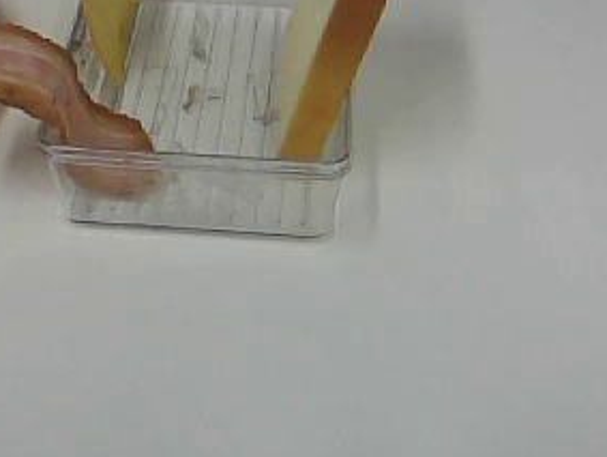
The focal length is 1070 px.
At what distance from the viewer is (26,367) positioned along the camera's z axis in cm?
41.4

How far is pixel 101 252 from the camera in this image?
45.8 cm

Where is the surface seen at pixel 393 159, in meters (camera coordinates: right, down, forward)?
(0.041, -0.032, 0.505)

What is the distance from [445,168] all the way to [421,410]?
0.445 feet

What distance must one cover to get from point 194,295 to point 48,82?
0.108 metres

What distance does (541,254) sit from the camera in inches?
18.38

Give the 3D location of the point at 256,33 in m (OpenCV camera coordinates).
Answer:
(-0.025, -0.102, 0.571)

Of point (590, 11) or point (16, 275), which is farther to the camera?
point (590, 11)

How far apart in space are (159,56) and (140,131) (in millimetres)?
90

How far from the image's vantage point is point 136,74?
543 mm

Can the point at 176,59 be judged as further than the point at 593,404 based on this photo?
Yes

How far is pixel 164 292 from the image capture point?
44.3 centimetres

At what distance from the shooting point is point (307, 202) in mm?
451

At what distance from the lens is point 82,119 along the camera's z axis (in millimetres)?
454

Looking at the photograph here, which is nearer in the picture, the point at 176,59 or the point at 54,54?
the point at 54,54

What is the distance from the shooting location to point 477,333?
1.428ft

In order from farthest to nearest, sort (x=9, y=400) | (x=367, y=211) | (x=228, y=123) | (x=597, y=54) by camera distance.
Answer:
1. (x=597, y=54)
2. (x=228, y=123)
3. (x=367, y=211)
4. (x=9, y=400)

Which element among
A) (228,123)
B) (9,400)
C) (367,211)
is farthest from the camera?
(228,123)

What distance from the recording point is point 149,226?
467 mm

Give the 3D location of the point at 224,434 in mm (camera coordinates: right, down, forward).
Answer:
(-30, 77, 396)

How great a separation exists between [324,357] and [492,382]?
0.065m

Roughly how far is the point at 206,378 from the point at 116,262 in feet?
0.238
